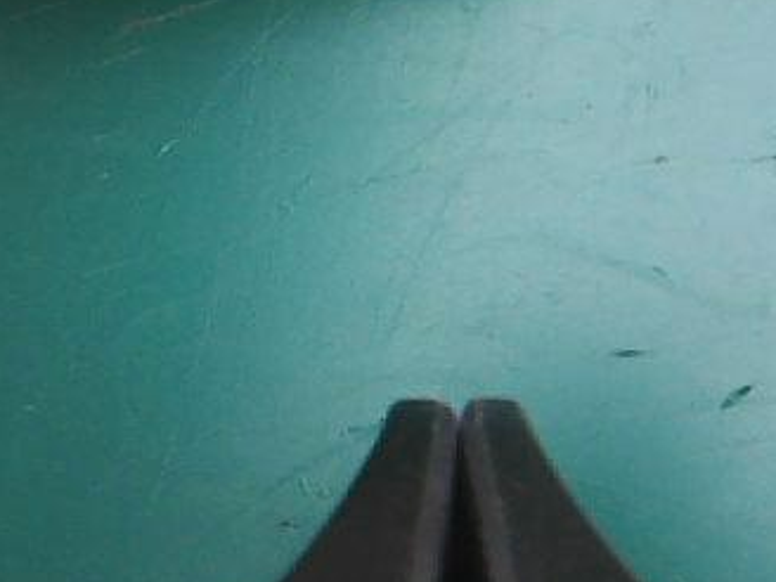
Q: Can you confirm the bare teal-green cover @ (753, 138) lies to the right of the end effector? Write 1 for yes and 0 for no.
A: 1
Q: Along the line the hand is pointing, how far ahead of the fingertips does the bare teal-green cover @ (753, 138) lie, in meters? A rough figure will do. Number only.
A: 0.09
